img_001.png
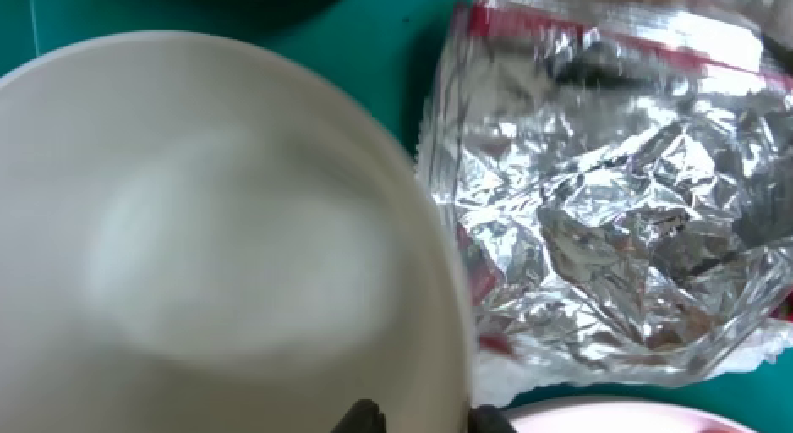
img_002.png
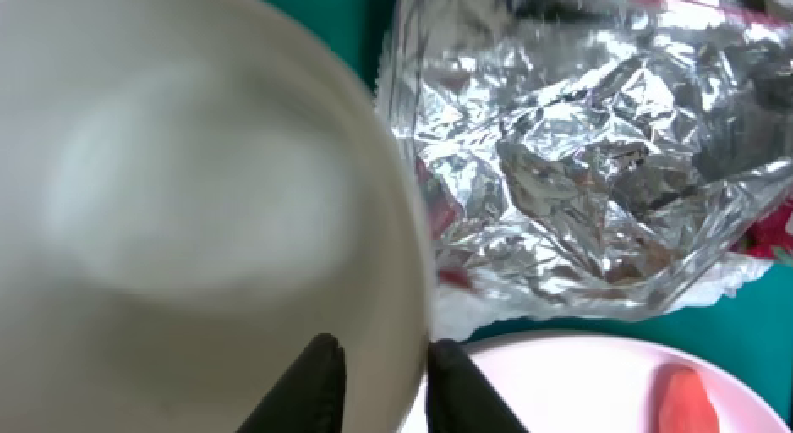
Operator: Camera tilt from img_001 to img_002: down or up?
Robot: Down
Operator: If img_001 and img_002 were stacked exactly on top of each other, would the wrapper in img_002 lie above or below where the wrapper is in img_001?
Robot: Above
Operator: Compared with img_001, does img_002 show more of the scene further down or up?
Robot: Down
